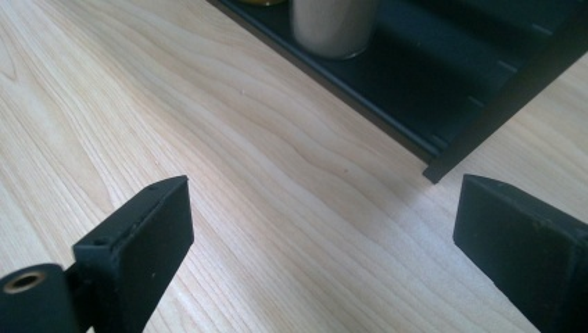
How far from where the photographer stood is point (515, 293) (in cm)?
7.4

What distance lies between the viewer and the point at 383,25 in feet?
0.770

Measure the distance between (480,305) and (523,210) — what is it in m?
0.117

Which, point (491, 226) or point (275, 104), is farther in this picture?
point (275, 104)

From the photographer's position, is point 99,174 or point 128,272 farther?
point 99,174

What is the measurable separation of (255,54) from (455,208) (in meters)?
0.178

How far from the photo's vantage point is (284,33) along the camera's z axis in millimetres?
234

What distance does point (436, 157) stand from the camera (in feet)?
0.591

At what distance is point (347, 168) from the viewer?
0.192 meters

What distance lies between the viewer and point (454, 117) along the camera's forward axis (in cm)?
19.7

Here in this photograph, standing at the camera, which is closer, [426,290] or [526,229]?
[526,229]

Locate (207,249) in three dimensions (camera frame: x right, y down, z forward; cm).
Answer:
(-5.0, 4.8, 17.4)

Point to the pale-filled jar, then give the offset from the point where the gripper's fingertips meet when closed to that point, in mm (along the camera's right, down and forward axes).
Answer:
(334, 24), offset (19, -102, 90)

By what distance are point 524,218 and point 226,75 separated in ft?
0.671

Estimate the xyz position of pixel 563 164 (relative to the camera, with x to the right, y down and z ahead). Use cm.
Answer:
(17.1, -0.1, 19.0)

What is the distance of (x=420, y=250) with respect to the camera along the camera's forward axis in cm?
17.1

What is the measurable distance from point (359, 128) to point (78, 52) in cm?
23.5

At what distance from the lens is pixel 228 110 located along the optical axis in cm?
21.3
